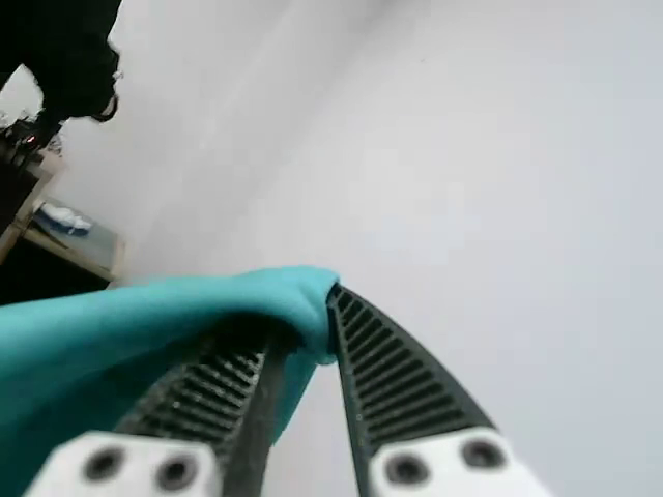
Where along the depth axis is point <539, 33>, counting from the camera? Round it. approx. 70 centimeters
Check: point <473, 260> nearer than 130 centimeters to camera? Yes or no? yes
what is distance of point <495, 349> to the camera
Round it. approx. 49 centimeters
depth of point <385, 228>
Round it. approx. 72 centimeters
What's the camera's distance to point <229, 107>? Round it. approx. 140 centimeters
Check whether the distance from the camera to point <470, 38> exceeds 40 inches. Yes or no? no
